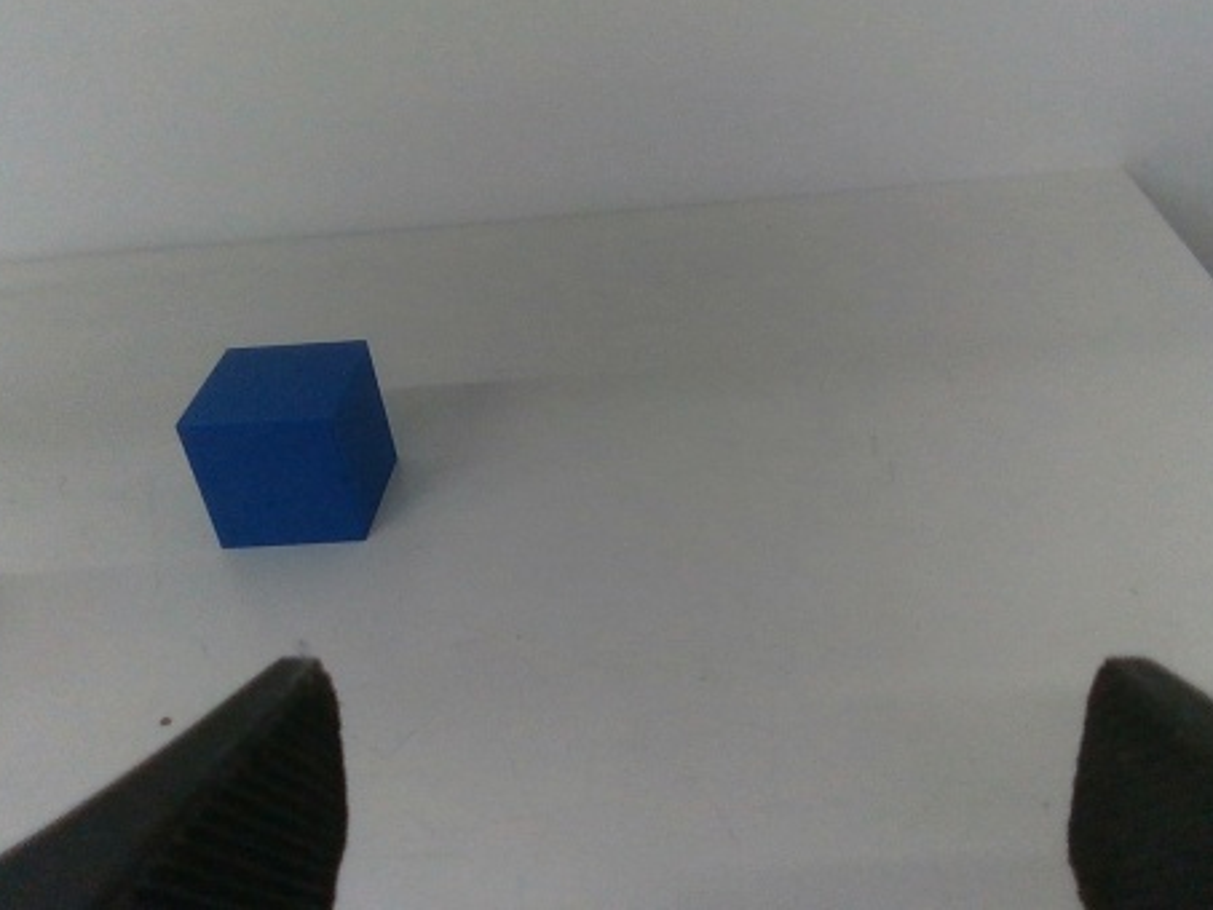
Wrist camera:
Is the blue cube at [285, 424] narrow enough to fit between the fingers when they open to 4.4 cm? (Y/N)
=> N.
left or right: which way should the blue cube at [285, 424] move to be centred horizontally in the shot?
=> right
